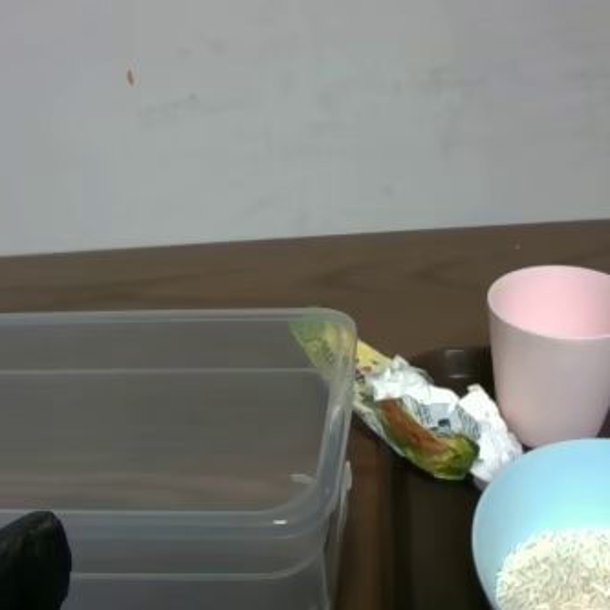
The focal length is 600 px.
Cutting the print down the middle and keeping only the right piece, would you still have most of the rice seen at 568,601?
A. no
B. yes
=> B
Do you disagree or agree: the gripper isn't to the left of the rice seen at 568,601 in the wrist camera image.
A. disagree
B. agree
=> A
